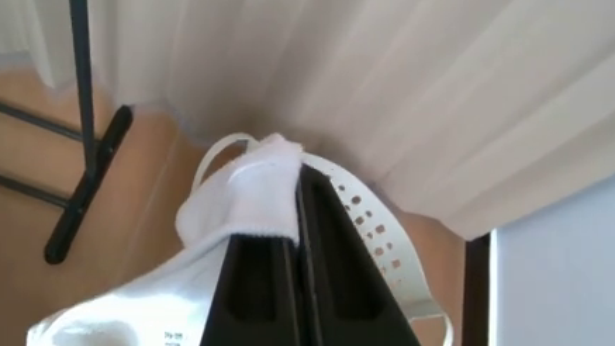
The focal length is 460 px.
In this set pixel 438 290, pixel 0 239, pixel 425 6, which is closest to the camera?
pixel 425 6

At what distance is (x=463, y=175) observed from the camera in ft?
3.50

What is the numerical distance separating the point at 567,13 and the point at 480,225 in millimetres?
612

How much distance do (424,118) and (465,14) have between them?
25.2cm

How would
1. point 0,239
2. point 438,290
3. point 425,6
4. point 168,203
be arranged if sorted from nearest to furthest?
point 425,6 → point 0,239 → point 168,203 → point 438,290

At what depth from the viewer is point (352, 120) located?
992mm

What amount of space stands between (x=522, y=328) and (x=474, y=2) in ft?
2.26

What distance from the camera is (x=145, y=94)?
106.0 cm

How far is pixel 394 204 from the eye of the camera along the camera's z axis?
1.24 metres

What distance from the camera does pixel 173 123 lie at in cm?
112.4

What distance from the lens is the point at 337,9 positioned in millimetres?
754

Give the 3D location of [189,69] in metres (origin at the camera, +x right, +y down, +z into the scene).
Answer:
(-0.257, -0.224, 0.983)

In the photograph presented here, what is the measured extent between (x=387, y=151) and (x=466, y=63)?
0.974 feet

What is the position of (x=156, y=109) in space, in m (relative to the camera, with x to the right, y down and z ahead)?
(-0.376, -0.159, 1.116)

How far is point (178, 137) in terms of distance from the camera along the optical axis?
111.0 cm

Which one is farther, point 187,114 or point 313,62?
point 187,114

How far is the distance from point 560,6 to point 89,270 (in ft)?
3.04

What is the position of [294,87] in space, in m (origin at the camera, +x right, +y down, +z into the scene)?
(-0.027, -0.168, 0.924)

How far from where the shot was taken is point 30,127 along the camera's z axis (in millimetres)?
973

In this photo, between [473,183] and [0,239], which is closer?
[0,239]

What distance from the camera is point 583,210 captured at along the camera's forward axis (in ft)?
3.27

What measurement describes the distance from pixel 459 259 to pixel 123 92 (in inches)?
37.11

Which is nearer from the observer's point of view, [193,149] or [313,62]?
[313,62]
